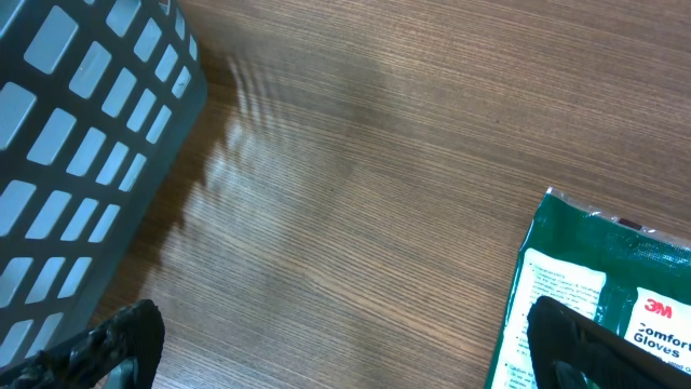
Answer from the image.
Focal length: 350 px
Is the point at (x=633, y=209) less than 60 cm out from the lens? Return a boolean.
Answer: True
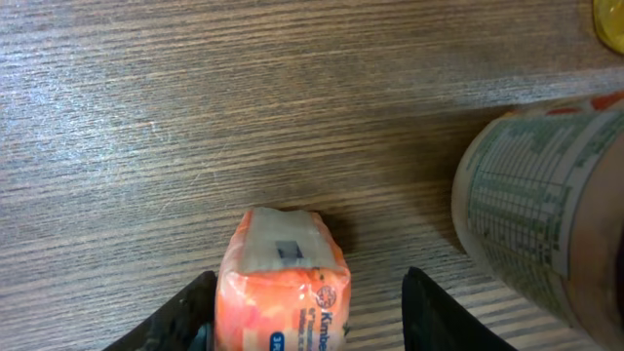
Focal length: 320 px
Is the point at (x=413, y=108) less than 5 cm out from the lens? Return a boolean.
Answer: False
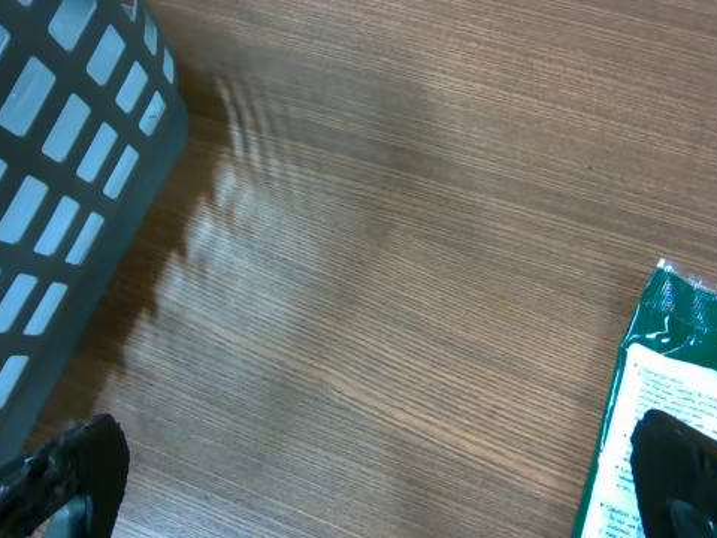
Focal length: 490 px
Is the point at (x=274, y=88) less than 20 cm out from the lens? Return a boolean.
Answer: False
